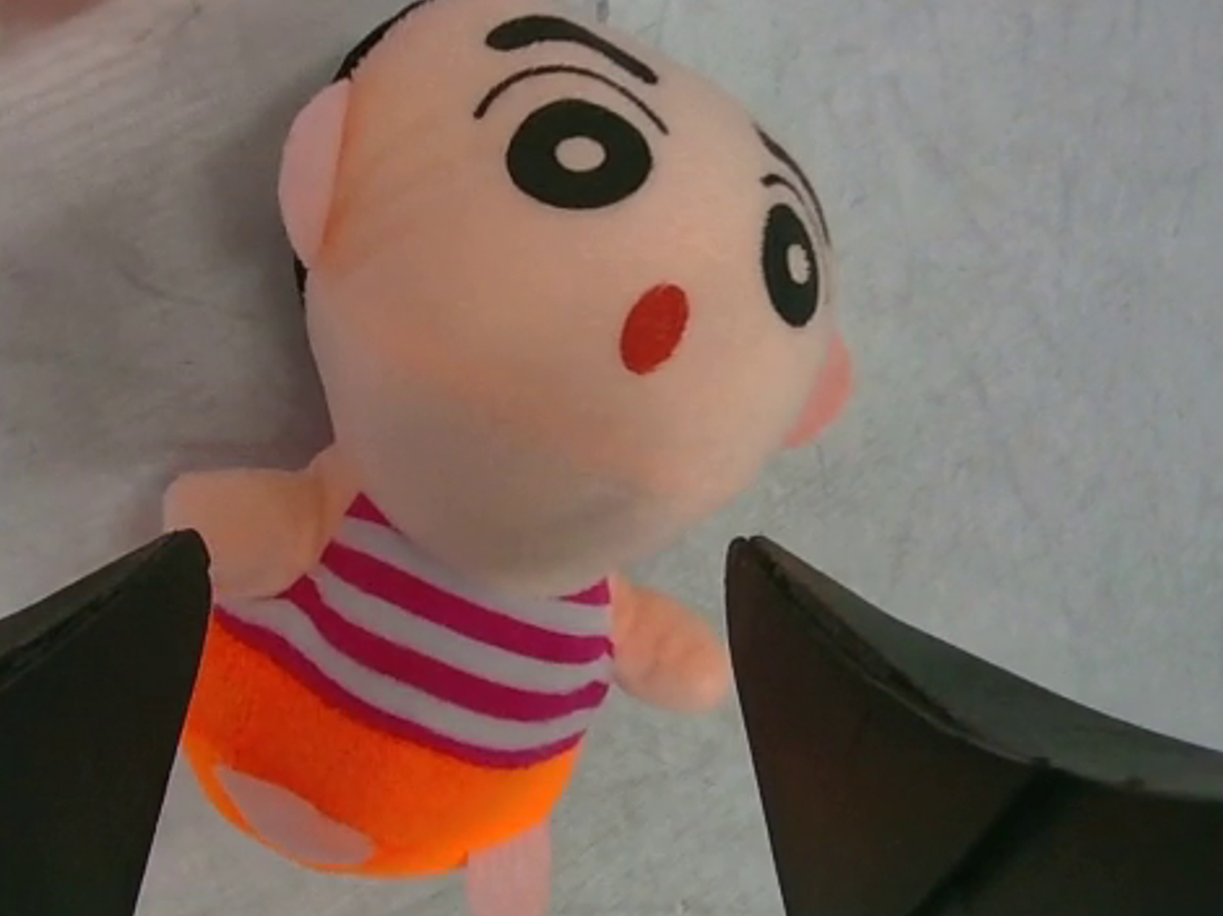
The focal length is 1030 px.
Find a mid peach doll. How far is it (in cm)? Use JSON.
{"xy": [565, 258], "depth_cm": 15.5}
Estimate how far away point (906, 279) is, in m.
0.305
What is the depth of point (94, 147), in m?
0.206
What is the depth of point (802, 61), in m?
0.275
